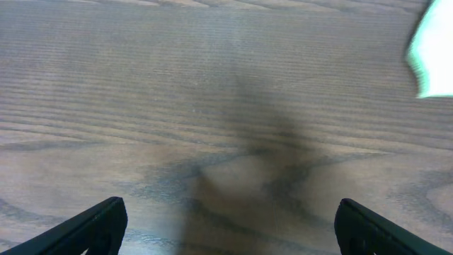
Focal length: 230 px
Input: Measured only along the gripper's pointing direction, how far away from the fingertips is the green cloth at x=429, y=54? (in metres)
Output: 0.184 m
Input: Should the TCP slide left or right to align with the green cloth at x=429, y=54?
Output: right
